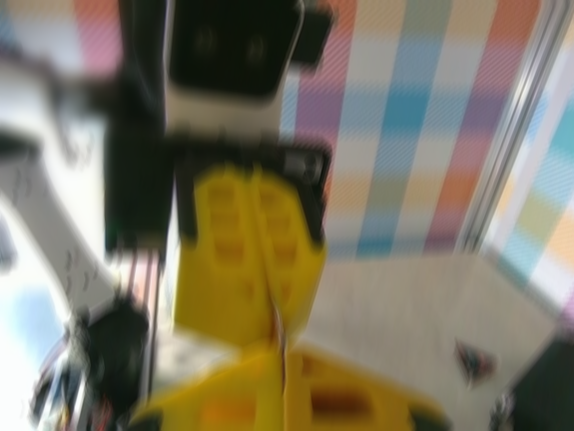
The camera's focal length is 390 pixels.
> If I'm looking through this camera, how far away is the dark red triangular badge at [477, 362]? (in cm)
60.7 cm
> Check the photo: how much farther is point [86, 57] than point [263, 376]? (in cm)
52.3 cm
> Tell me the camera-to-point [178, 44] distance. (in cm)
13.6 cm
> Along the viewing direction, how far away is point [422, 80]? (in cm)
74.0 cm
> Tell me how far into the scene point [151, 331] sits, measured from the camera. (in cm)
61.2 cm
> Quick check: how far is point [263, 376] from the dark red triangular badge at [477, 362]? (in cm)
64.1 cm
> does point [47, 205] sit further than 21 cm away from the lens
yes
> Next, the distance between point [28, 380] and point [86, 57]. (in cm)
47.9 cm
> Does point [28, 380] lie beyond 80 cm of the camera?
no
